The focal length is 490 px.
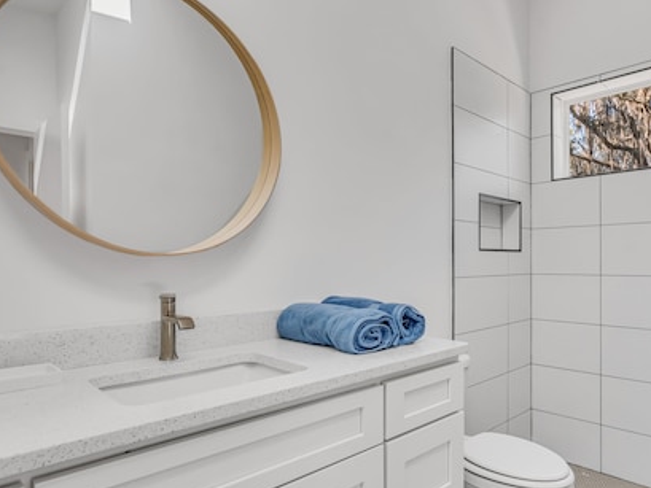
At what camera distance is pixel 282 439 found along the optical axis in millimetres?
1022

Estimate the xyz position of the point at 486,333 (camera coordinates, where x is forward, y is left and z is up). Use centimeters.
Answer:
(237, -80, -44)

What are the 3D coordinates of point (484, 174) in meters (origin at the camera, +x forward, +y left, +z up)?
(2.41, -0.80, 0.35)

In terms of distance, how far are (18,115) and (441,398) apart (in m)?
1.30

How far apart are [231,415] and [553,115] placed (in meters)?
2.47

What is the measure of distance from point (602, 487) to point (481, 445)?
0.96m

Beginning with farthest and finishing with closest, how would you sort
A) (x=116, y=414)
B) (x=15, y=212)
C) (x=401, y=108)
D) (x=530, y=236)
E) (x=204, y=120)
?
(x=530, y=236) > (x=401, y=108) > (x=204, y=120) > (x=15, y=212) > (x=116, y=414)

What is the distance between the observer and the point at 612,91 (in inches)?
99.2

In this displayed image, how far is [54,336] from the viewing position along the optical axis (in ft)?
3.94

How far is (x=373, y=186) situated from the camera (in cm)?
192

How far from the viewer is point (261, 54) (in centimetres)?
161

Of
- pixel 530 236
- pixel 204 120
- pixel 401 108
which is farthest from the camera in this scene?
pixel 530 236

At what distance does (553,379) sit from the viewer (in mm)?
2602

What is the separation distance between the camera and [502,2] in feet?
8.51

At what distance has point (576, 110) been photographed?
8.82ft

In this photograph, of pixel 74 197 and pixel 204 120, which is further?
pixel 204 120

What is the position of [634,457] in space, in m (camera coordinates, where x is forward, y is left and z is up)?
(2.27, -1.52, -1.05)

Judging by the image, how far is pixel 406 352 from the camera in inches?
53.4

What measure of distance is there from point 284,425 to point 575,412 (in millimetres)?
2116

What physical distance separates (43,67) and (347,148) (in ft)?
3.14

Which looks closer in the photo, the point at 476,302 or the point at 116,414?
the point at 116,414

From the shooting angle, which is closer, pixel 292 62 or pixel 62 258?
pixel 62 258

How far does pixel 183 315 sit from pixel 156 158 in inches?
17.4
